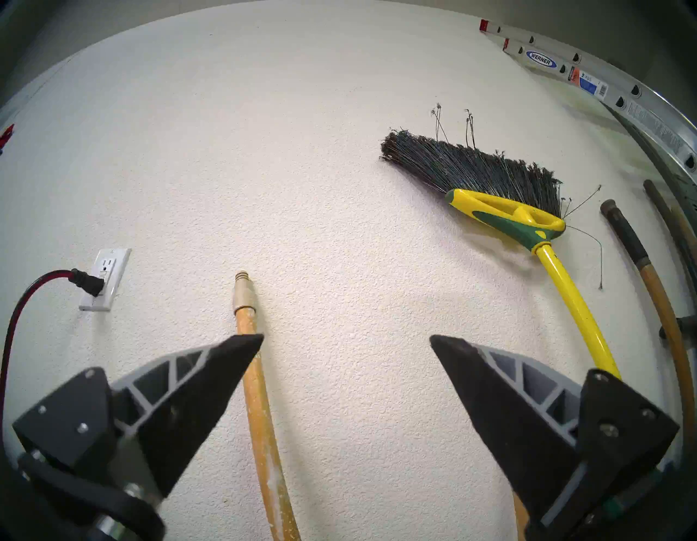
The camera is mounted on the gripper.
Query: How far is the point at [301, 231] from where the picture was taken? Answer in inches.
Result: Approximately 17.6 in.
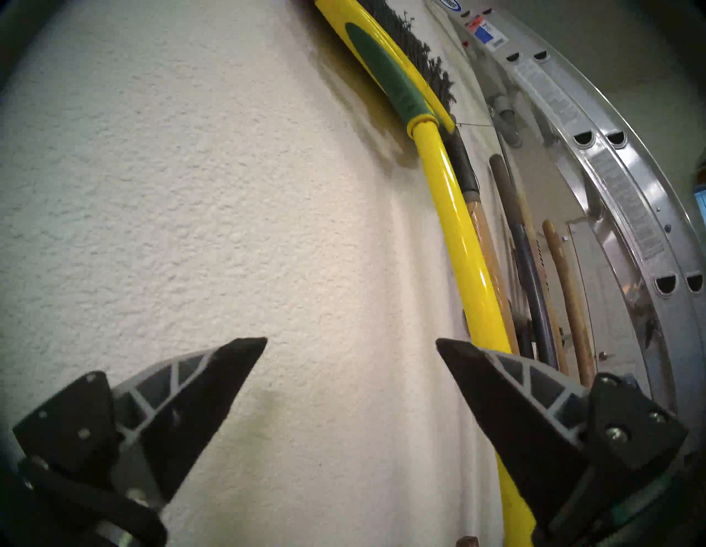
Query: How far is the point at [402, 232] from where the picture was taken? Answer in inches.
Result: Approximately 11.3 in.
